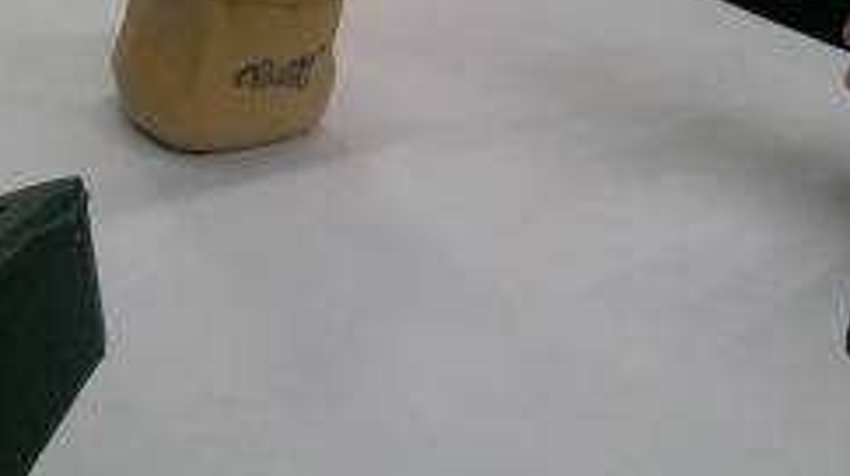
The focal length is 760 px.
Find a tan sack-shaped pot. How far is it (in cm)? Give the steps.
Position in the image: (222, 57)
Opposite edges: (128, 8), (335, 43)
Size in pixels = √((335 - 128)² + (43 - 8)²) = 210 px
Physical size ≈ 7.5 cm
Distance = focal length · physical size / size in pixels = 760 · 7.5 / 210 = 27.1 cm
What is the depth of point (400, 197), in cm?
28.4
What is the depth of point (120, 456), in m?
0.168
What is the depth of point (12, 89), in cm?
29.0
